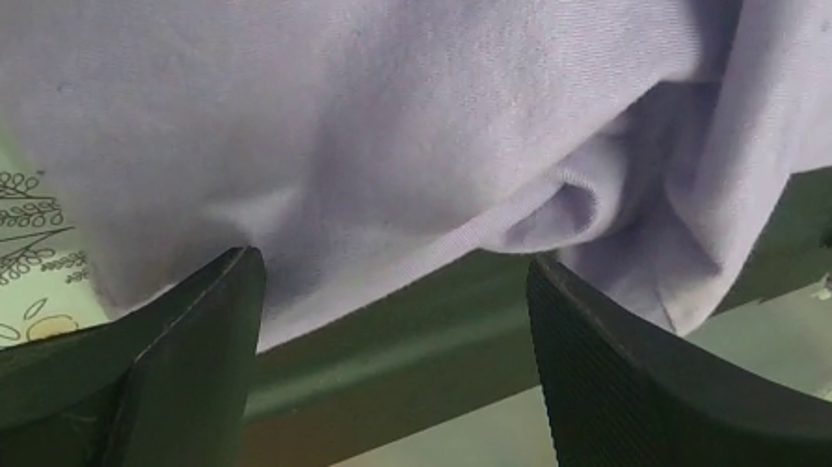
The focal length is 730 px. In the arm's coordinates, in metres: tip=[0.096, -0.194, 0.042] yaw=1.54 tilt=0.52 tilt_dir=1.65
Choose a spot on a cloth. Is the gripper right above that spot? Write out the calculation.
Cloth: pixel (365, 4)
Spot straight below the gripper: (358, 224)
Error right in the image ≈ 0.009 m
Error up in the image ≈ 0.046 m
Image right, in the arm's axes = (cos(yaw), sin(yaw)) = (cos(1.54), sin(1.54)) = (0.031, 1.000)
Image up, in the arm's axes = (-sin(yaw), cos(yaw)) = (-1.000, 0.031)
Move = error right × image right + error up × image up = 0.009 × (0.031, 1.000) + 0.046 × (-1.000, 0.031) = (-0.046, 0.010) m
New position = tip + move = (0.096, -0.194) + (-0.046, 0.010) = (0.050, -0.184) m
Length of the move = √((-0.046)² + 0.010²) = 0.047 m
Lined up (within 0.02 m)? 0.047 ≥ 0.02, so no
